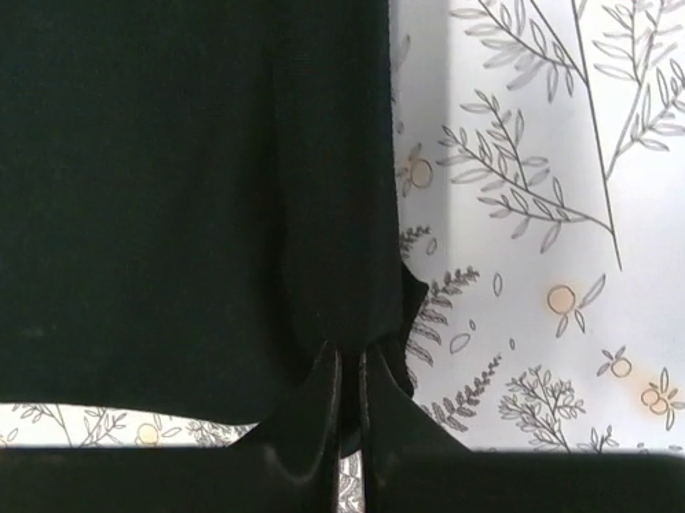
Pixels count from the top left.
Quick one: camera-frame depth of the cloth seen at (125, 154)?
Approximately 16.5 cm.
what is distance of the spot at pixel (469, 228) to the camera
Approximately 16.0 cm.
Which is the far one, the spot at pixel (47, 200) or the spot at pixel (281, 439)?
the spot at pixel (47, 200)
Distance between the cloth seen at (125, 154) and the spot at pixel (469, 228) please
About 10.5 cm, straight-line.
